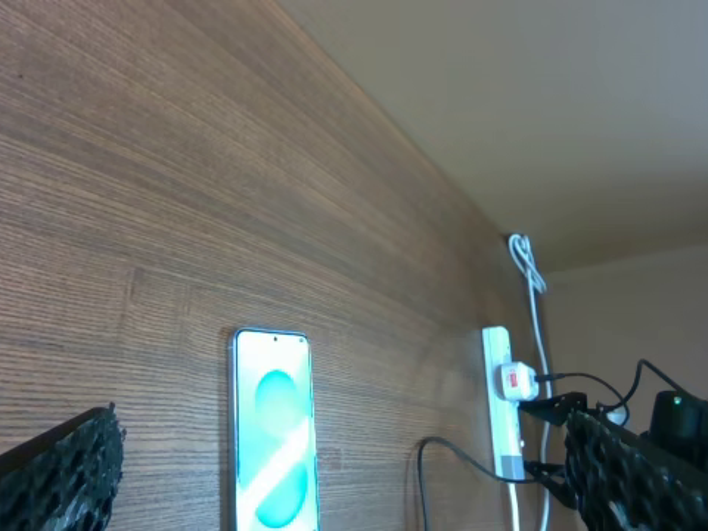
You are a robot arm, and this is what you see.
Please say whether the phone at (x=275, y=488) lies to the right of the robot's hand. Nope
how far forward along the gripper's pointing direction is the phone relative to the finger tips
Measure in centimetres. Roughly is fine. Number only. 13
